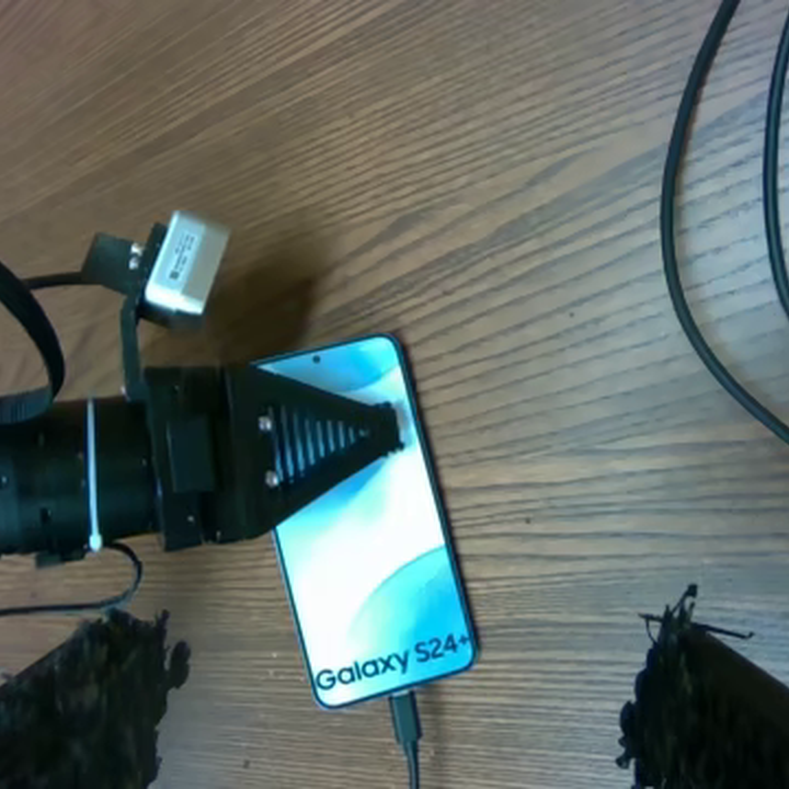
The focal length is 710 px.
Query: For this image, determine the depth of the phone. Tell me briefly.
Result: Maybe 0.327 m.
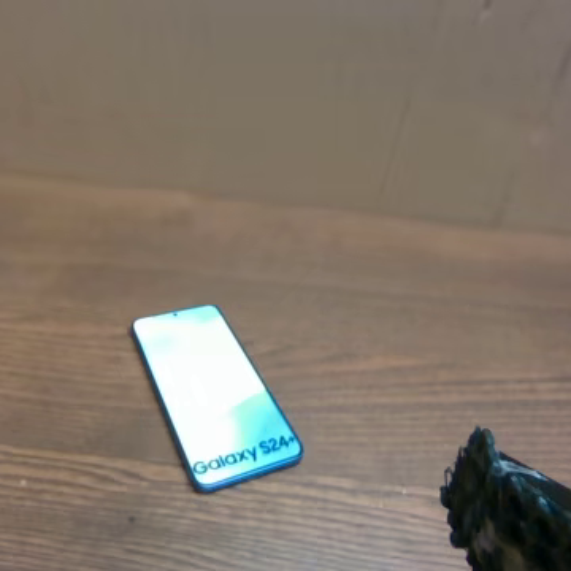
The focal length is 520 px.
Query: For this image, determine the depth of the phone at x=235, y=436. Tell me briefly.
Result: Maybe 0.334 m.
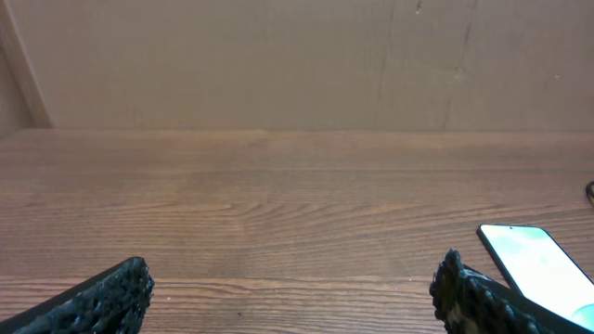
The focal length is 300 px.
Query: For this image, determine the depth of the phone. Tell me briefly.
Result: Maybe 0.298 m.
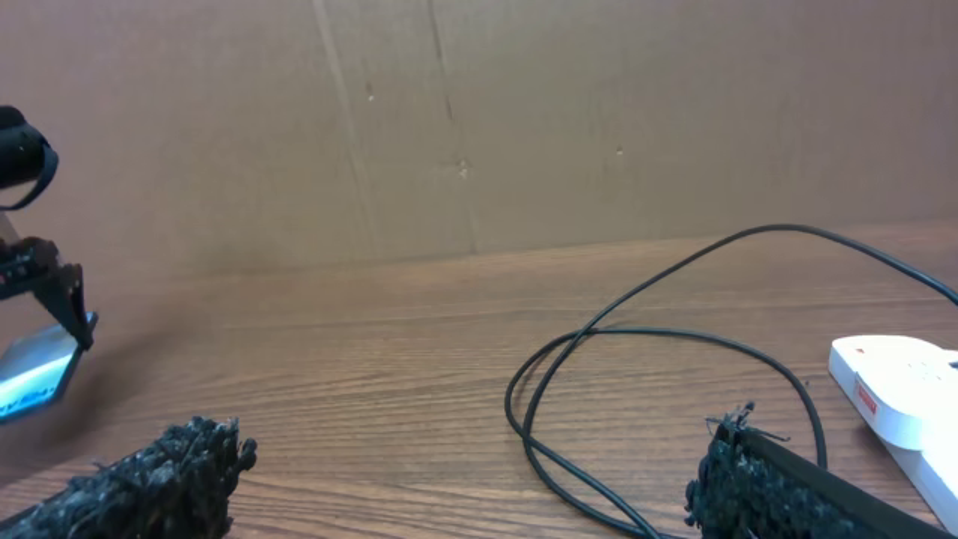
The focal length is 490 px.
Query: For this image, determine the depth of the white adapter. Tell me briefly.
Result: Maybe 0.275 m.
